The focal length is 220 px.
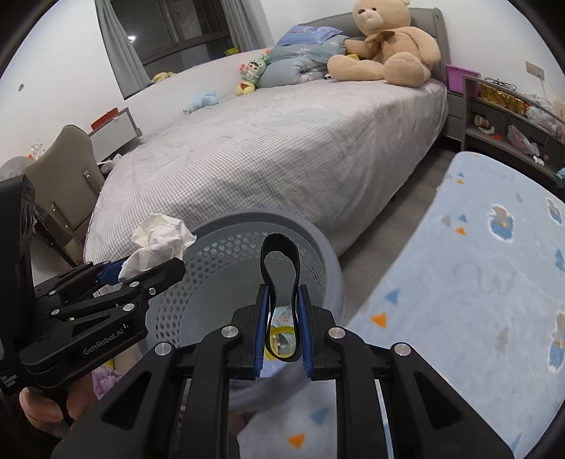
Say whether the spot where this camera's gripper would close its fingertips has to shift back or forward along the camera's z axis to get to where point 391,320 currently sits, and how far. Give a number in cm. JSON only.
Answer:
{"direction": "forward", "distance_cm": 4.7}

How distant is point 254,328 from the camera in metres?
0.081

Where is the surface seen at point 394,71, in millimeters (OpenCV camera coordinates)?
(501, -741, 665)

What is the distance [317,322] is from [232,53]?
2.683 meters

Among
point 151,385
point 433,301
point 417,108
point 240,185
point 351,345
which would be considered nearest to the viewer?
point 151,385

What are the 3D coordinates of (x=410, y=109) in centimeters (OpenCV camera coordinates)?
(49.2, -48.9, 62.5)

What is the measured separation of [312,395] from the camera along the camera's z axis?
0.479 ft

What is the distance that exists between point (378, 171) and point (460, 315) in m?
0.547

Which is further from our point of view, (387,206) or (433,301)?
(387,206)

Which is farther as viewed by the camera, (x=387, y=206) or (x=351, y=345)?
(x=387, y=206)

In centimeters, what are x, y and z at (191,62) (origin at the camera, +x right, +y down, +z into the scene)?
(-105.2, -199.8, 172.0)

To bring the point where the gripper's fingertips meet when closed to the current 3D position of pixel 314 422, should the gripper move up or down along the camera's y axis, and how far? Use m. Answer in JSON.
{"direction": "down", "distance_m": 0.116}

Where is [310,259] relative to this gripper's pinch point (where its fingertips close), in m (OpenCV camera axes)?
(0.034, -0.008, 0.139)

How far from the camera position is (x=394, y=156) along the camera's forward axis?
65.1 cm

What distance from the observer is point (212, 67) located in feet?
4.376

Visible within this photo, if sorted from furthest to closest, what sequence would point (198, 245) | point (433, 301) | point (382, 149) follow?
point (382, 149), point (198, 245), point (433, 301)

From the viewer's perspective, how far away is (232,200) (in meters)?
0.366

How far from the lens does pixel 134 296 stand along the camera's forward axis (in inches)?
4.04

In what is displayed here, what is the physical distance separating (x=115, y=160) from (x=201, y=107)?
75.3 cm

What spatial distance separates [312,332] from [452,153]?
5.347 ft

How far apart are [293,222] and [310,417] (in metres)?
0.214

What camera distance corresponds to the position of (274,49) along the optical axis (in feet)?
4.057

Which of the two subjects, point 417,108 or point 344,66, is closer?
point 417,108

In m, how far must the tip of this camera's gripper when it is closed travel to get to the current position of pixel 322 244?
0.108

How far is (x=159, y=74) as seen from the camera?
115.8 cm

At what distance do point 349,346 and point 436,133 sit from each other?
4.404ft

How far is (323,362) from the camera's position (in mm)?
64
